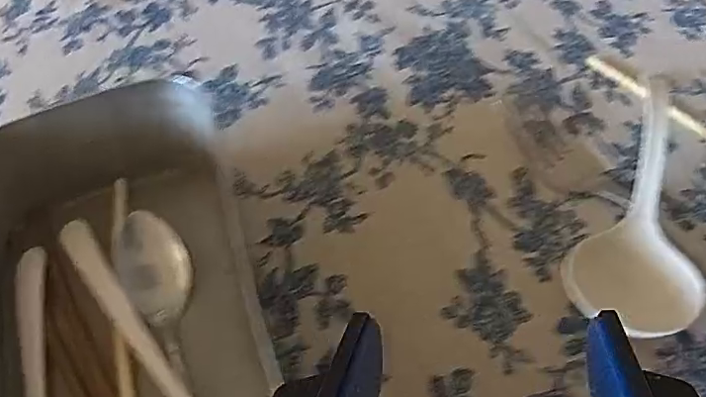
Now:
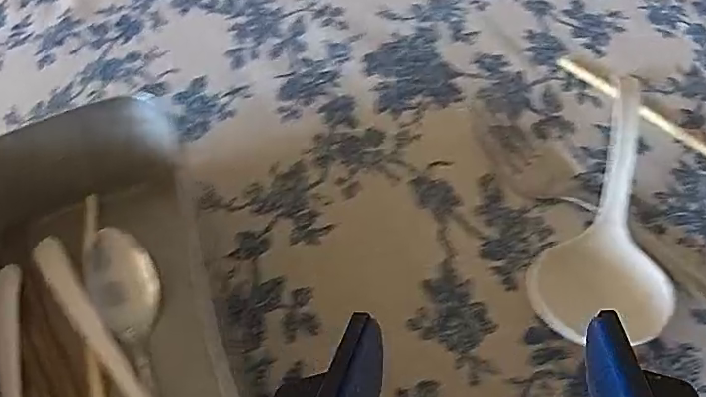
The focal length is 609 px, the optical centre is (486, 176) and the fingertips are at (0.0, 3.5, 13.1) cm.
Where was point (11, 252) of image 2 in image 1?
[35, 235]
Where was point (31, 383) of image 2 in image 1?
[55, 366]
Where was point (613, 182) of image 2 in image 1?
[644, 179]
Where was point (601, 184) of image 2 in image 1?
[632, 180]
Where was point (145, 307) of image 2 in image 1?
[177, 291]
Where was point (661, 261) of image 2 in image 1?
[690, 256]
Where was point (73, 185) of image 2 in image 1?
[103, 168]
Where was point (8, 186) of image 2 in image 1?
[34, 168]
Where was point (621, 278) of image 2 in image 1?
[652, 272]
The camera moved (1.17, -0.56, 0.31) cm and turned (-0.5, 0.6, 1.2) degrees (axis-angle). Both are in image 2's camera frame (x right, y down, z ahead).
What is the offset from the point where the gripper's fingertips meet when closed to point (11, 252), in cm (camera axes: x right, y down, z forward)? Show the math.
In image 1: (35, 235)
Lens distortion: too large to triangulate
Depth by eye ≈ 21.2 cm
Right of the camera ≈ -21.5 cm
Down from the camera ≈ 3.4 cm
From the fingertips = (right, down, depth) − fingertips = (-21.5, 3.4, 21.2) − (0.0, 3.5, 13.1) = (-21.5, -0.1, 8.1) cm
Between the fingers? no
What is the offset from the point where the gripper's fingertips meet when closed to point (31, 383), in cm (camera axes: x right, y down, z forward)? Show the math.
In image 1: (55, 366)
Lens distortion: too large to triangulate
Depth by eye ≈ 17.9 cm
Right of the camera ≈ -17.9 cm
Down from the camera ≈ 8.1 cm
From the fingertips = (right, down, depth) − fingertips = (-17.9, 8.1, 17.9) − (0.0, 3.5, 13.1) = (-17.9, 4.6, 4.8) cm
Between the fingers? no
